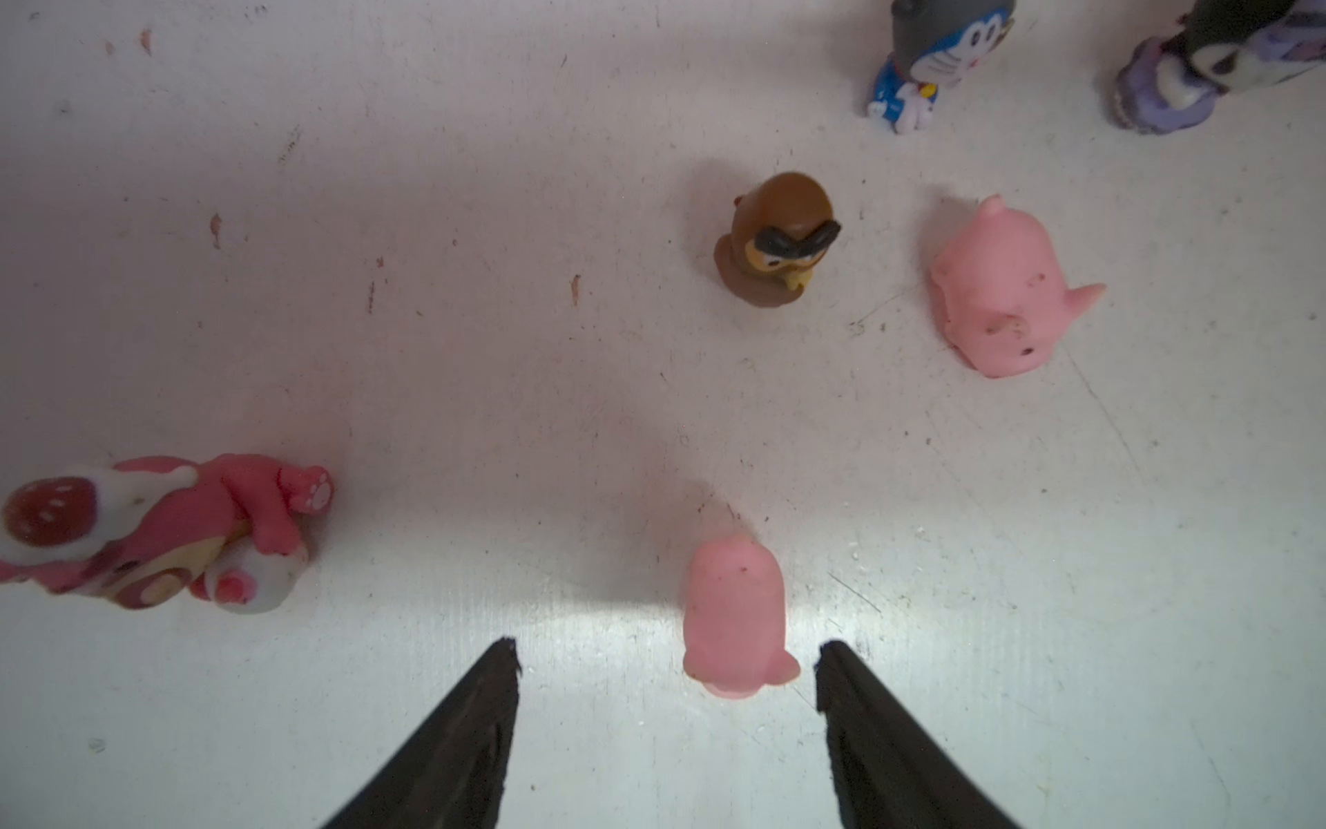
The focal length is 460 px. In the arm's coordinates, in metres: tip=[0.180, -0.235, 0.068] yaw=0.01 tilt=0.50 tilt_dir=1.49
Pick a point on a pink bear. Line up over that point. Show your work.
Pink bear: at (135, 530)
Where the gripper would land: (657, 574)
Offset right in the image ≈ -0.119 m
Offset up in the image ≈ 0.025 m
Image right, in the arm's axes = (cos(yaw), sin(yaw)) = (cos(0.01), sin(0.01)) = (1.000, 0.010)
Image up, in the arm's axes = (-sin(yaw), cos(yaw)) = (-0.010, 1.000)
Move = offset right × image right + offset up × image up = -0.119 × (1.000, 0.010) + 0.025 × (-0.010, 1.000) = (-0.119, 0.024) m
New position = tip + move = (0.180, -0.235) + (-0.119, 0.024) = (0.061, -0.211) m
Length of the move = √((-0.119)² + 0.024²) = 0.121 m
Lined up before the move (within 0.02 m)? 0.121 ≥ 0.02, so no
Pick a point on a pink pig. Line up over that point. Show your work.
Pink pig: at (1005, 303)
Where the gripper would land: (657, 574)
Offset right in the image ≈ 0.098 m
Offset up in the image ≈ 0.078 m
Image right, in the arm's axes = (cos(yaw), sin(yaw)) = (cos(0.01), sin(0.01)) = (1.000, 0.010)
Image up, in the arm's axes = (-sin(yaw), cos(yaw)) = (-0.010, 1.000)
Move = offset right × image right + offset up × image up = 0.098 × (1.000, 0.010) + 0.078 × (-0.010, 1.000) = (0.097, 0.079) m
New position = tip + move = (0.180, -0.235) + (0.097, 0.079) = (0.277, -0.156) m
Length of the move = √(0.097² + 0.079²) = 0.125 m
Lined up before the move (within 0.02 m)? 0.125 ≥ 0.02, so no
